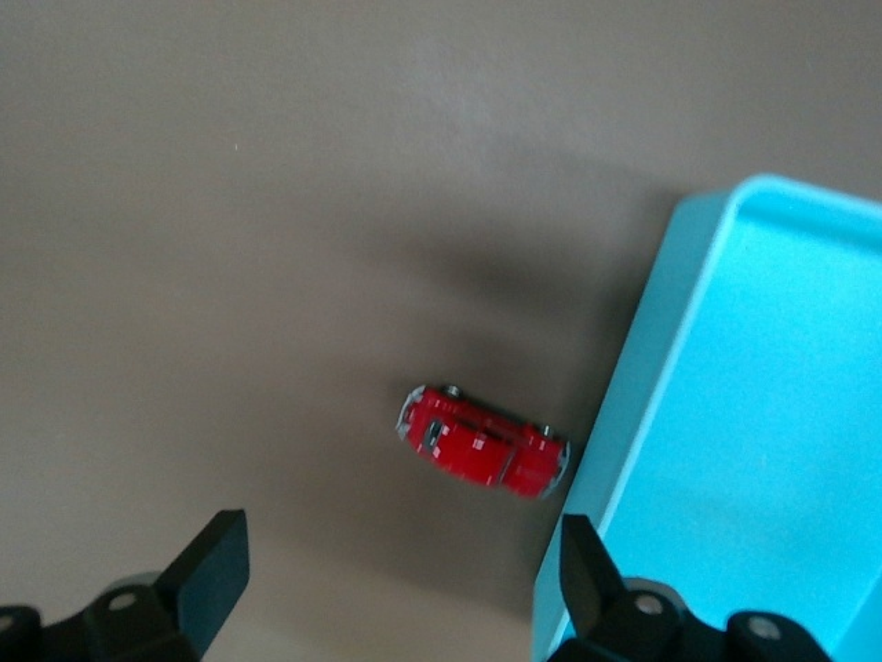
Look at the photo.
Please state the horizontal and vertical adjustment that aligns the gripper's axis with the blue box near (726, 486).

right 20.5 centimetres and down 6.7 centimetres

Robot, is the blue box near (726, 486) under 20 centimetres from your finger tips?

no

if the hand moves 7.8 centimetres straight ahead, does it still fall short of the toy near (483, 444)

yes

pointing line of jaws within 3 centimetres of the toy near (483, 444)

no

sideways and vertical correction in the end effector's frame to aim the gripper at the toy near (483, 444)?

right 3.6 centimetres and down 2.8 centimetres

